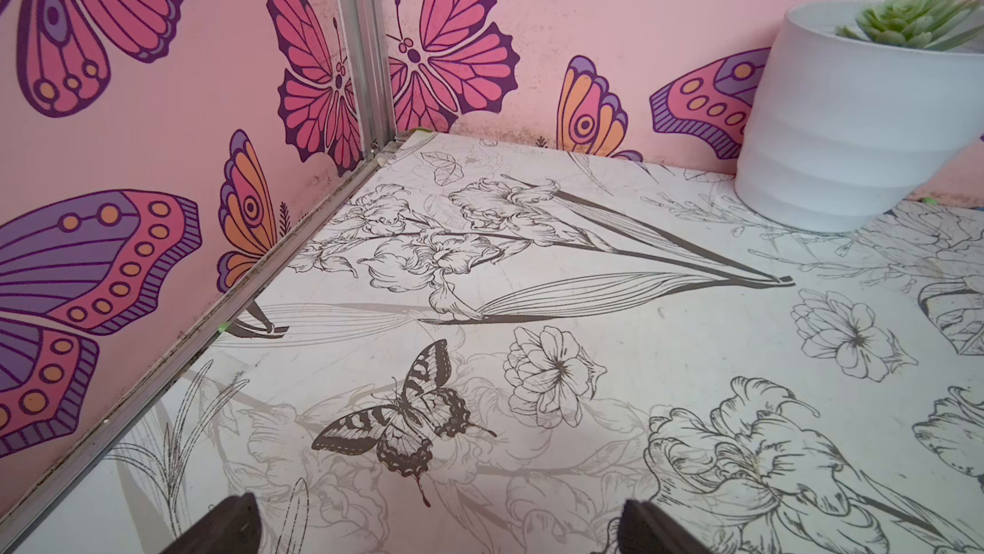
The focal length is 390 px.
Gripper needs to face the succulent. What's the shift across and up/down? 10.8 in right; 4.9 in up
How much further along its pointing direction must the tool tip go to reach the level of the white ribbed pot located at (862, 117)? 7.4 in
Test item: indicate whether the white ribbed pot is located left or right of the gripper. right
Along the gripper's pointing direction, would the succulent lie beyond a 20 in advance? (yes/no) no
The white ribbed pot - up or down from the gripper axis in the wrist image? up
